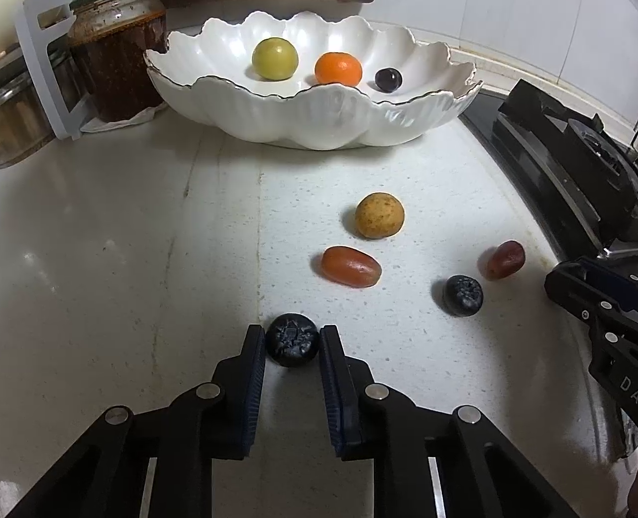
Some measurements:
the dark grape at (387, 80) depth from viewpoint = 262 millimeters.
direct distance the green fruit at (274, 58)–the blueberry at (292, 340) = 264 millimeters.
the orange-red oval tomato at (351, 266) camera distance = 142 millimeters.
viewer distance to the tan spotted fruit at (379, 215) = 152 millimeters.
